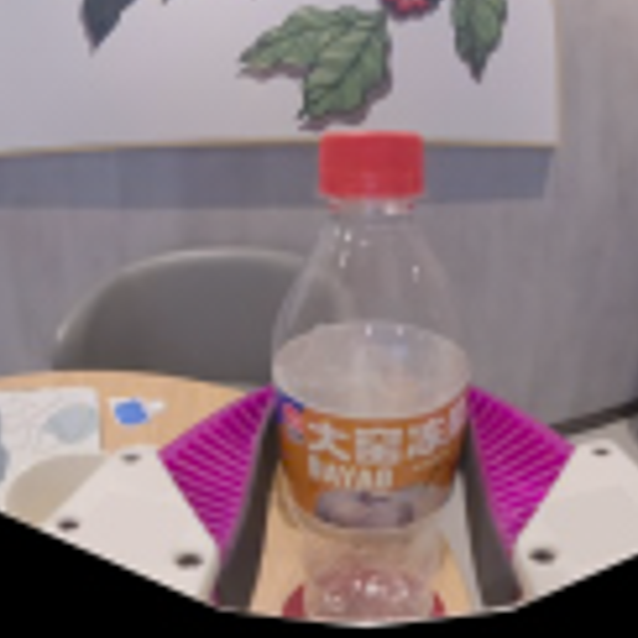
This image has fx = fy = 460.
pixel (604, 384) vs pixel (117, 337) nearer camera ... Pixel (117, 337).
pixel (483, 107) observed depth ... 1.040 meters.
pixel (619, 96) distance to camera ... 1.068 meters.
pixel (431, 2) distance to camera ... 0.929 meters.
